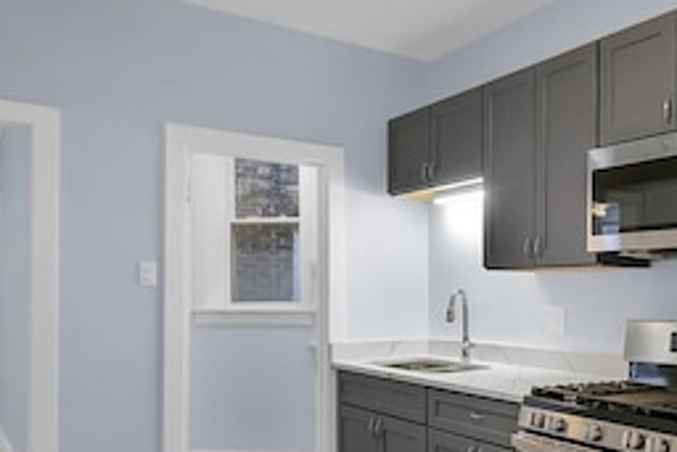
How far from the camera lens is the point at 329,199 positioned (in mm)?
4171

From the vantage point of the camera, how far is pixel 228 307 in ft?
18.1

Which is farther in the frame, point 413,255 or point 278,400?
point 278,400

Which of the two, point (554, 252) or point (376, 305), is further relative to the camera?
point (376, 305)

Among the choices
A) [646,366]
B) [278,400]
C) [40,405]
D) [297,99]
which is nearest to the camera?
[646,366]

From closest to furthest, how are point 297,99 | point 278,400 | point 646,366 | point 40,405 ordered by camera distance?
point 646,366
point 40,405
point 297,99
point 278,400

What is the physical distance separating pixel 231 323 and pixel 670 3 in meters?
3.76

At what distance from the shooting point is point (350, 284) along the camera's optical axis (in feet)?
13.7

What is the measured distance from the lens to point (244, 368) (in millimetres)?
5424

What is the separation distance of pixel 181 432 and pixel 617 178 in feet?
7.84

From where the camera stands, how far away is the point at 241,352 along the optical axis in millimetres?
5450

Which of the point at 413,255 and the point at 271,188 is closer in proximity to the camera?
the point at 413,255

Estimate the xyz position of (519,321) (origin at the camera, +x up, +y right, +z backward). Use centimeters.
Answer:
(-50, 95, -359)

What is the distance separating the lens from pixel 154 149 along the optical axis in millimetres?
3781

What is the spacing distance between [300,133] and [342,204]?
441mm

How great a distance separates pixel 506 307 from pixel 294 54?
1785mm

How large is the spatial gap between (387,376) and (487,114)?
135 cm

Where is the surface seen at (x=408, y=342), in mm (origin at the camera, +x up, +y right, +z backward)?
(-700, 434, -4224)

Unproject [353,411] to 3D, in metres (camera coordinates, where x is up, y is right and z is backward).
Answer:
(-1.00, 0.10, -3.82)

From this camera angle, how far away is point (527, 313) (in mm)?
3538

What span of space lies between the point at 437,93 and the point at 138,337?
7.10 ft

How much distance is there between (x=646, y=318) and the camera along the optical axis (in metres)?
2.80

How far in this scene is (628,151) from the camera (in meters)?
2.52
